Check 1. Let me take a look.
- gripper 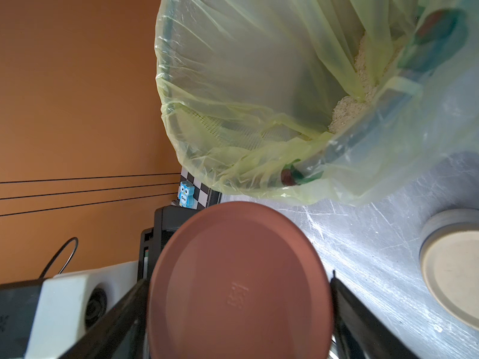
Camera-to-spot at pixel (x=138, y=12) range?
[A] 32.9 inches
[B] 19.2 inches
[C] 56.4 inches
[B]
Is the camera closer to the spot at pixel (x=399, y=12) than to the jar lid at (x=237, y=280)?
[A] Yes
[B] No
[B]
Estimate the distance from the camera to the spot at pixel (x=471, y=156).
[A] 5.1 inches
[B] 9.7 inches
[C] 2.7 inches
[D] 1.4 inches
[B]
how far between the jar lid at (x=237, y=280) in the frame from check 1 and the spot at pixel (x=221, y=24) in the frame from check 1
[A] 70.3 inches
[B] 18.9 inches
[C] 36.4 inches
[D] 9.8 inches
[D]
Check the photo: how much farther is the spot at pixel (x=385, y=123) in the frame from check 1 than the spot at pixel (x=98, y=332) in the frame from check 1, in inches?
0.9 inches.
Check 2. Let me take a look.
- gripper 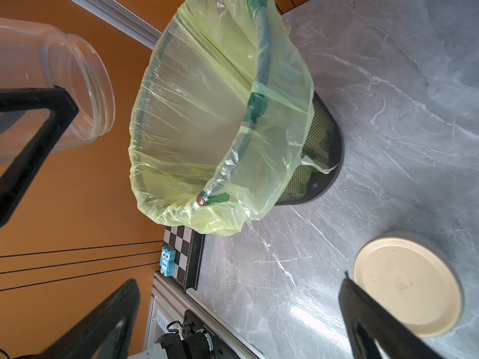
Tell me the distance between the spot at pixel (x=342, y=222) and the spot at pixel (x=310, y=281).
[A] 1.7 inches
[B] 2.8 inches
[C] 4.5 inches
[C]
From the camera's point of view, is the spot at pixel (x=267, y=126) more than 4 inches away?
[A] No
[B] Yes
[B]
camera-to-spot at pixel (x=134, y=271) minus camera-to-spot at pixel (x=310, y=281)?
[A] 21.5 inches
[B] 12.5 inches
[B]
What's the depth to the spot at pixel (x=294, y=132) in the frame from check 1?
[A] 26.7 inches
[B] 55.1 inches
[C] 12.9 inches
[C]
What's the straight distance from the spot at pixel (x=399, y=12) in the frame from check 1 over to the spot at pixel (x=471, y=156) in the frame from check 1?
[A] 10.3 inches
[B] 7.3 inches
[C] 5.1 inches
[B]
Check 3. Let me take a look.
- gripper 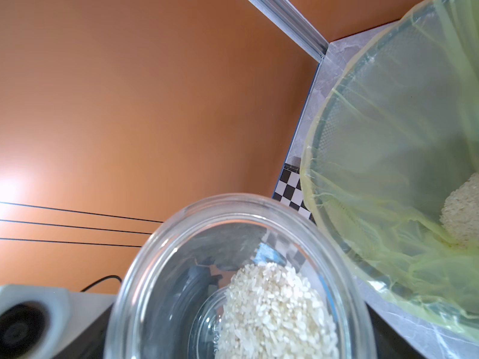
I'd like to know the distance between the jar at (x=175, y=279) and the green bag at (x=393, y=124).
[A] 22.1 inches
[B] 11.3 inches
[B]
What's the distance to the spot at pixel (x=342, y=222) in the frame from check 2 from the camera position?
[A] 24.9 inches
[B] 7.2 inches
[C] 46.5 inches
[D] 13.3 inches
[D]
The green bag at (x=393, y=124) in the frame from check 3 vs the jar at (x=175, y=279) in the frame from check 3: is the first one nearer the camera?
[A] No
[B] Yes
[A]
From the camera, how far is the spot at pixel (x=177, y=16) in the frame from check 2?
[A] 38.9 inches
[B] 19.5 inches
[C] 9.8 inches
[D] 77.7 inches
[C]
